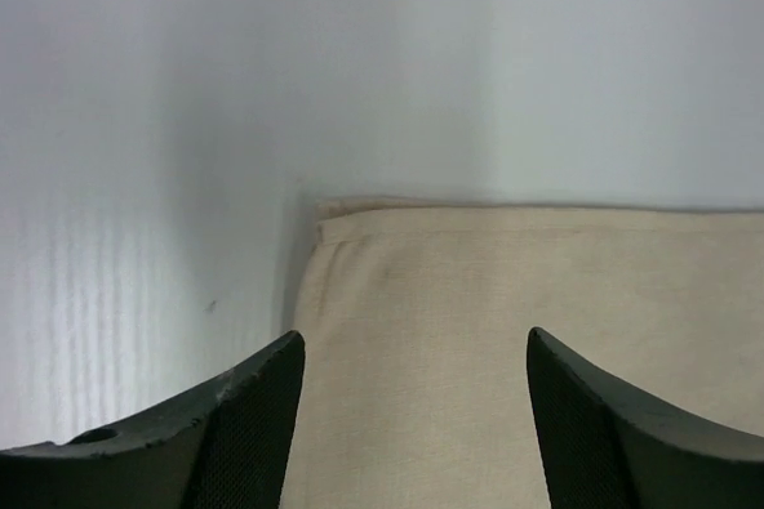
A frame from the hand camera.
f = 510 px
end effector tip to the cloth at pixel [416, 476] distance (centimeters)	12.0
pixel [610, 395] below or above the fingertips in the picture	below
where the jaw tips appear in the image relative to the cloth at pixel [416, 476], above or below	above
